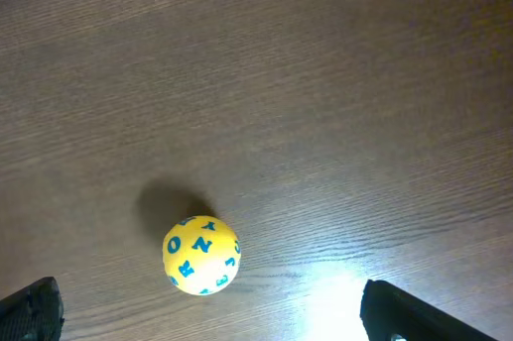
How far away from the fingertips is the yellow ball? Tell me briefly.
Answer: About 154 millimeters.
